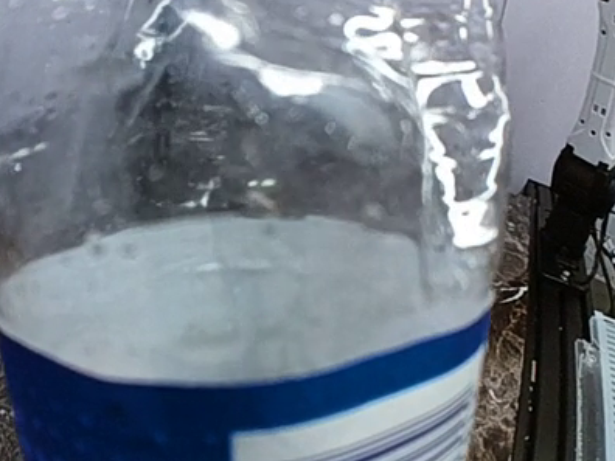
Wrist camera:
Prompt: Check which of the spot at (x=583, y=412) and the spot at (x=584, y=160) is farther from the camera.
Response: the spot at (x=584, y=160)

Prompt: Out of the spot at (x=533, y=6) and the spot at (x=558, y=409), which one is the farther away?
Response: the spot at (x=533, y=6)

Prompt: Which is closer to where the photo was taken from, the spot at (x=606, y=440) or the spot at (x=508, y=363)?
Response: the spot at (x=606, y=440)

